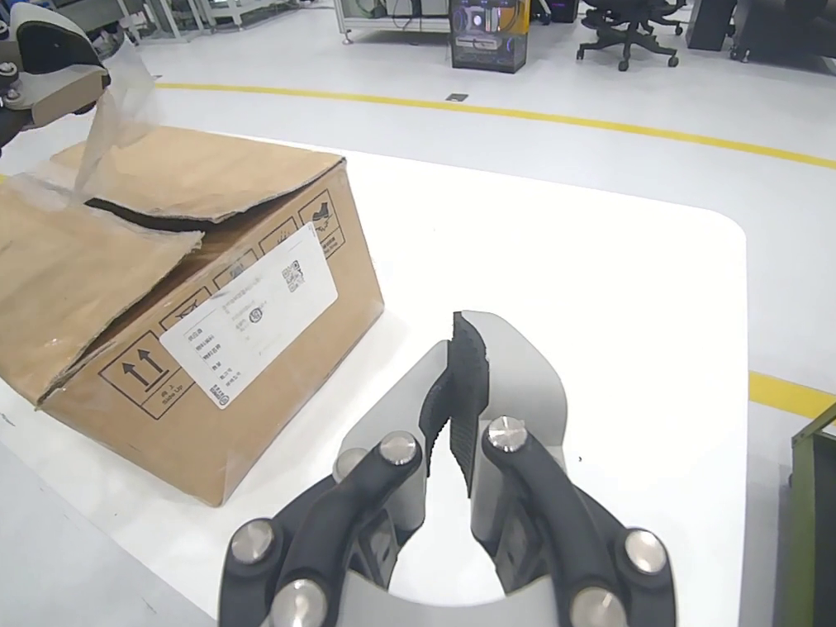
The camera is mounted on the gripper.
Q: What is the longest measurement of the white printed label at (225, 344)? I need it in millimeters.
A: 127 mm
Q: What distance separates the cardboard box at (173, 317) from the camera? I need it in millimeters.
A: 226 mm
